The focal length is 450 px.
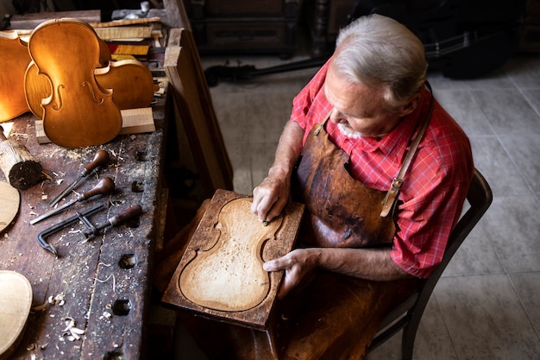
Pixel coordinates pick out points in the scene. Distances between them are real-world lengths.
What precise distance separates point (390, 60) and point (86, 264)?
98 centimetres

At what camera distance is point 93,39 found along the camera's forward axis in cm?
141

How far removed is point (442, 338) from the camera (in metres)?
2.19

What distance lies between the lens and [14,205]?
137 cm

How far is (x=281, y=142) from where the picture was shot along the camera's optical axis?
1.73 meters

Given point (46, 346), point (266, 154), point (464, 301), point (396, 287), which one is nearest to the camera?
point (46, 346)

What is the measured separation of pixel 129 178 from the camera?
4.86 feet

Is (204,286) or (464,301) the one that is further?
(464,301)

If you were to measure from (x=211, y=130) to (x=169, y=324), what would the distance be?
1064 mm

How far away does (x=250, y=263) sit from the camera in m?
1.31

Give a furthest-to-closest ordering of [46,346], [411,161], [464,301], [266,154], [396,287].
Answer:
[266,154], [464,301], [396,287], [411,161], [46,346]

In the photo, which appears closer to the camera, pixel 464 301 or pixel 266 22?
pixel 464 301

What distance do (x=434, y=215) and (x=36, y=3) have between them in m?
2.22

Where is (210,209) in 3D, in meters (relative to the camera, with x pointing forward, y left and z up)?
(1.46, 0.19, -0.10)

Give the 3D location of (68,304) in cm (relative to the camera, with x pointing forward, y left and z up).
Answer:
(116, 52, -32)

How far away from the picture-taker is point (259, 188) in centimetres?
149

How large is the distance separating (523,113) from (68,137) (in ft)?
10.5

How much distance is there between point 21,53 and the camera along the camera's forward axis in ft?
5.02

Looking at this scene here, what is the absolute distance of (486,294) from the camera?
7.70ft

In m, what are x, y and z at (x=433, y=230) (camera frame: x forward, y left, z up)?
(1.32, -0.48, -0.15)

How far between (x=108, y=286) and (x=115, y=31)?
1.23 metres

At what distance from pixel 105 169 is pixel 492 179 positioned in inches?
95.7
